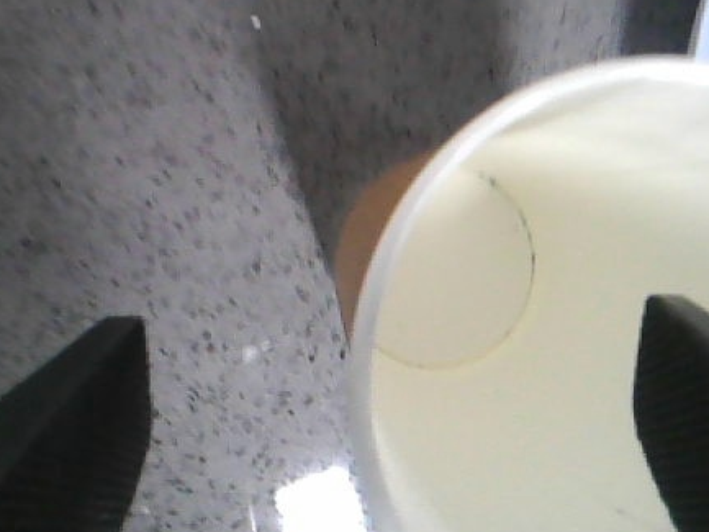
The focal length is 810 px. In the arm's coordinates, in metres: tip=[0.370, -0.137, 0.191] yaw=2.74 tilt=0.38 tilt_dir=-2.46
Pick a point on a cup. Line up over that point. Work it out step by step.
Cup: at (668, 221)
Going straight down, the gripper lands at: (304, 241)
Gap right in the picture ≈ 0.064 m
Gap up in the picture ≈ 0.015 m
Picture right, in the arm's axes = (cos(yaw), sin(yaw)) = (cos(2.74), sin(2.74)) = (-0.920, 0.391)
Picture up, in the arm's axes = (-sin(yaw), cos(yaw)) = (-0.391, -0.920)
Move = gap right · picture right + gap up · picture up = 0.064 · (-0.920, 0.391) + 0.015 · (-0.391, -0.920) = (-0.065, 0.011) m
Goal = tip + move = (0.370, -0.137) + (-0.065, 0.011) = (0.305, -0.126) m
Length of the move = √((-0.065)² + 0.011²) = 0.066 m
Lined up to begin with (within 0.02 m)? 0.066 ≥ 0.02, so no
